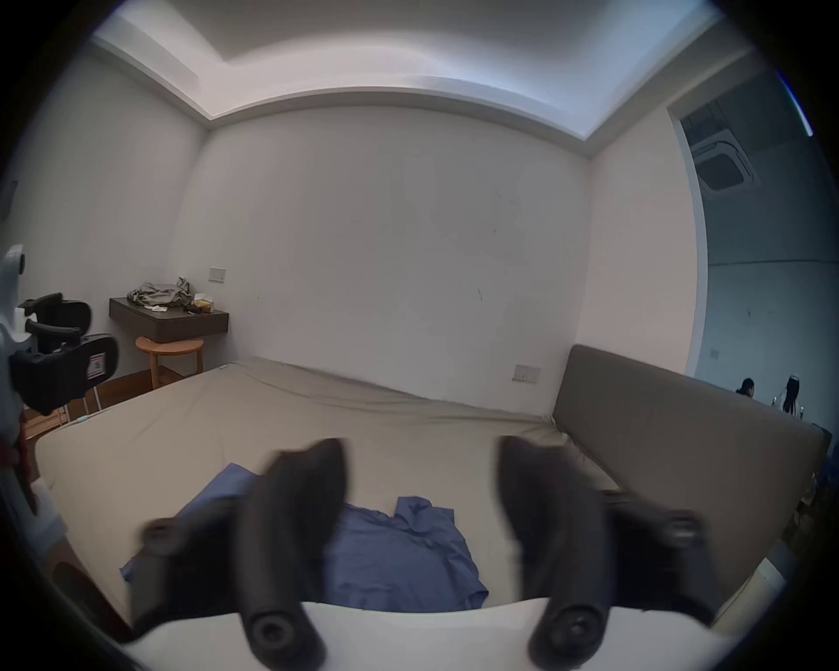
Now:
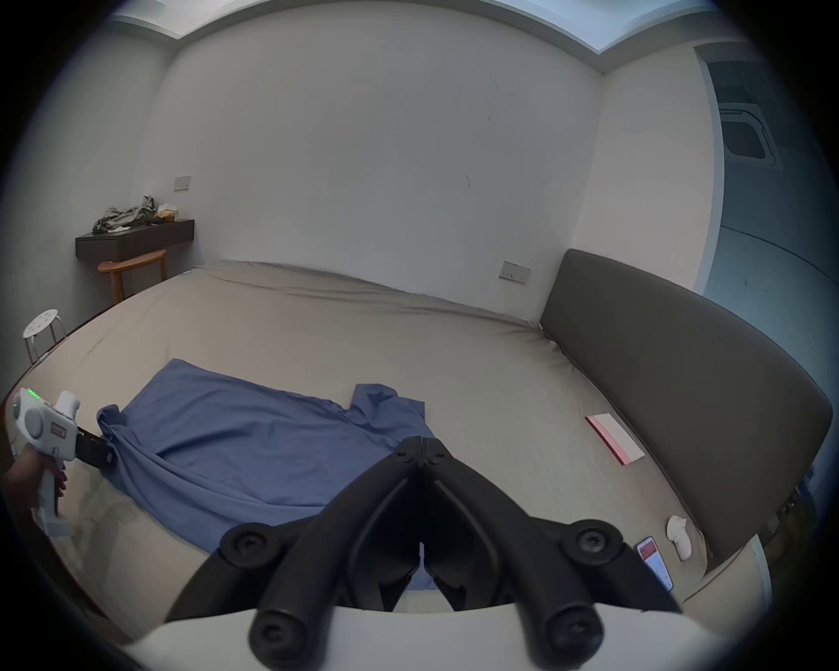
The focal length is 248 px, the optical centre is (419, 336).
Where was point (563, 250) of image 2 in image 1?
[569, 346]
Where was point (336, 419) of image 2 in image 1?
[384, 526]
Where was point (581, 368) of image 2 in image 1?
[591, 456]
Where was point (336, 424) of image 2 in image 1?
[385, 530]
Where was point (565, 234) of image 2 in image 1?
[569, 331]
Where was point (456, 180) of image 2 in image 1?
[470, 295]
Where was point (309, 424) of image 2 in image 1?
[362, 529]
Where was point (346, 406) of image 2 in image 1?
[391, 515]
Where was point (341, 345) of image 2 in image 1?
[379, 459]
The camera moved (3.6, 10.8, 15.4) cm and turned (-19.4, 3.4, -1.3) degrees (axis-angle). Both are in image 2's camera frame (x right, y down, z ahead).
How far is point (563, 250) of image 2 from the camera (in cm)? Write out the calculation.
Match in image 1: (569, 346)
Lens distortion: too large to triangulate
Depth by eye ≈ 125.0 cm
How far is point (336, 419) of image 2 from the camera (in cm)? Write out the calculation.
Match in image 1: (384, 526)
Lens distortion: too large to triangulate
Depth by eye ≈ 44.9 cm
